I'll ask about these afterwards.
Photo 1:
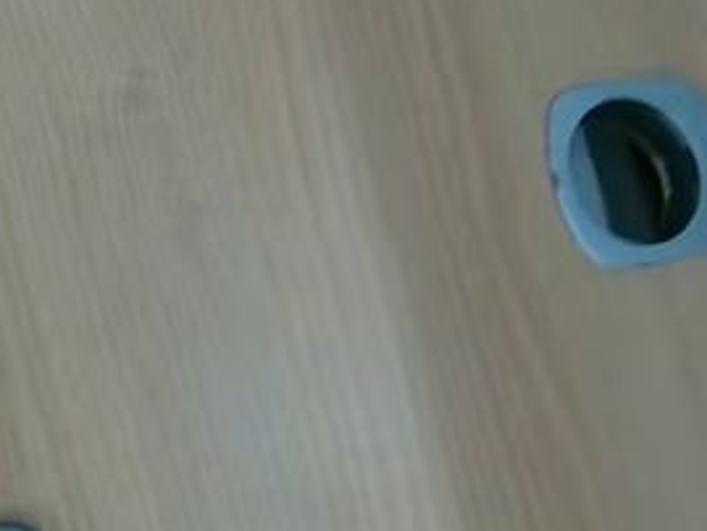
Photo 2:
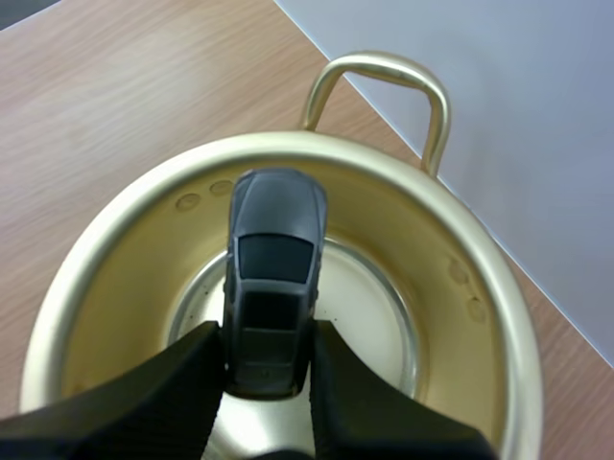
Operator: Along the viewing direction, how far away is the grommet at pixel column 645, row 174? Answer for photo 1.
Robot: 39.7 cm
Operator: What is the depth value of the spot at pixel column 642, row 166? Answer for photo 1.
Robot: 39.7 cm
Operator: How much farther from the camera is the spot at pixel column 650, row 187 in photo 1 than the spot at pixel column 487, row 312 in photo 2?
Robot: 26.9 cm
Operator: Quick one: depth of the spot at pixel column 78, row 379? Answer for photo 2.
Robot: 12.5 cm
